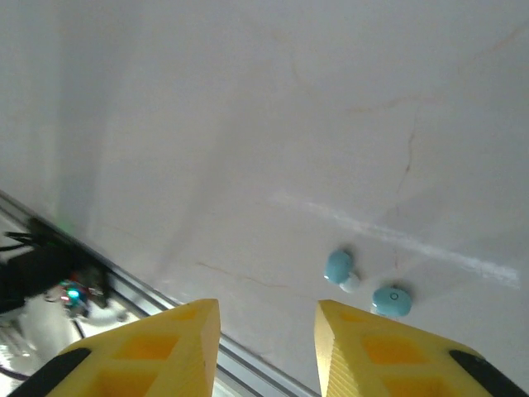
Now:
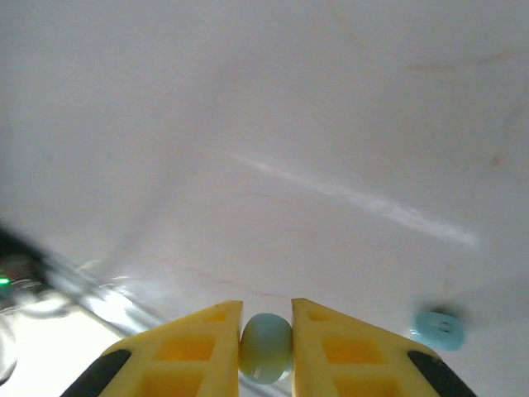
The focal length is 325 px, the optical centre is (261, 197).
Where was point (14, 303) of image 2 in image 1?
[84, 310]
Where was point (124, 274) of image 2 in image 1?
[170, 278]
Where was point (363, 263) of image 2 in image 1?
[336, 253]
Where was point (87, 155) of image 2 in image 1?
[146, 184]
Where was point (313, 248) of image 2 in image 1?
[301, 244]
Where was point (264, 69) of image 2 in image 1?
[258, 119]
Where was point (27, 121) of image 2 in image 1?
[107, 162]
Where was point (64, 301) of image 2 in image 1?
[125, 306]
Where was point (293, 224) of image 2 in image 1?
[286, 226]
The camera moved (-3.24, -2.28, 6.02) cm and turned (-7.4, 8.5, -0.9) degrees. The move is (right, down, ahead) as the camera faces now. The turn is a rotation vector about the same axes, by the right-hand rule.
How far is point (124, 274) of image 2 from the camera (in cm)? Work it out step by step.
Match in image 1: (170, 278)
Lens distortion: small
Without the rotation = (170, 278) rotated by (7.4, -8.5, 0.9) degrees = (117, 236)
Disparity in y = 236 − 274 = -38 px
Pixels from centre = 236 − 197 = 39 px
Depth = (focal length × move down − pixels from centre × move ahead) / disparity = (325 × (-2.28) − 39 × 6.02) / (-38) = (-741 − 234.78) / (-38) = -975.78 / (-38) = 25.7 cm
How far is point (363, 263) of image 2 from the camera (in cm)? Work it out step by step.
Match in image 1: (336, 253)
Lens distortion: small
Without the rotation = (336, 253) rotated by (7.4, -8.5, 0.9) degrees = (285, 210)
Disparity in x = 285 − 363 = -78 px
Pixels from centre = 285 − 261 = 24 px
Depth = (focal length × move right − pixels from centre × move ahead) / disparity = (325 × (-3.24) − 24 × 6.02) / (-78) = (-1053 − 144.48) / (-78) = -1197.48 / (-78) = 15.4 cm
